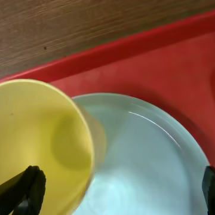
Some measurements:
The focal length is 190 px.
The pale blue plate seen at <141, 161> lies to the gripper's right.
